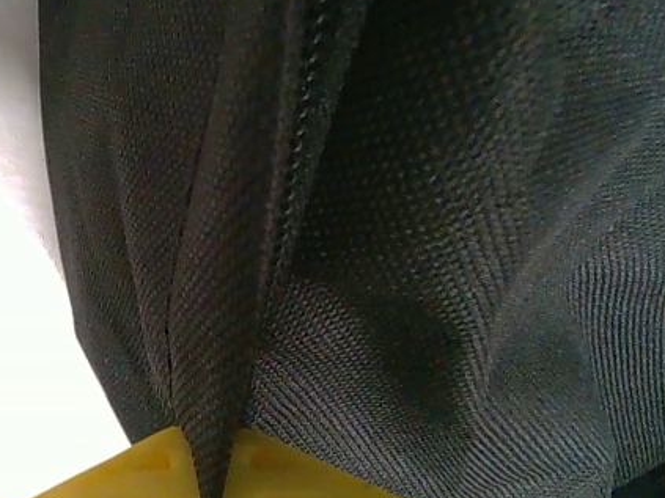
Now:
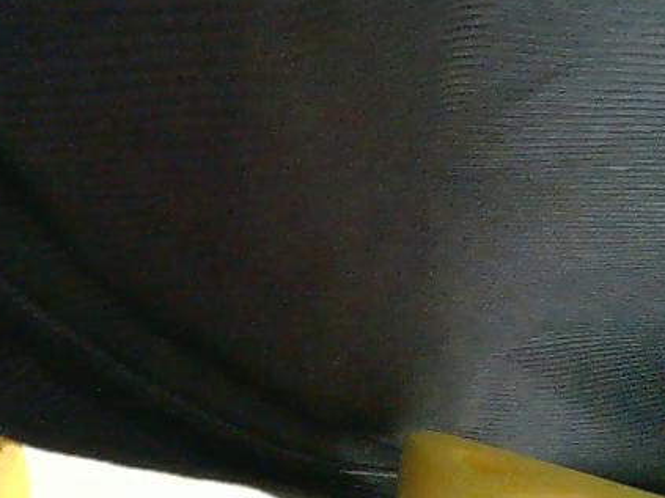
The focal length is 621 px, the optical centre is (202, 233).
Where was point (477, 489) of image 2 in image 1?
on the gripper
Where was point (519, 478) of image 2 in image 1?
on the gripper
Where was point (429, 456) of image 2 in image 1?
on the gripper
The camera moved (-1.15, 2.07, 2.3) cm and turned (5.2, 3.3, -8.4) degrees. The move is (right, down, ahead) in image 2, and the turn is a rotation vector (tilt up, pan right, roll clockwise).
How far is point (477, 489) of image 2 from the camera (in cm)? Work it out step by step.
In image 1: it moves with the camera, so can't triangulate
Estimated depth ≈ 7.1 cm
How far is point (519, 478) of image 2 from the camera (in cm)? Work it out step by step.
In image 1: it moves with the camera, so can't triangulate
Estimated depth ≈ 7.4 cm
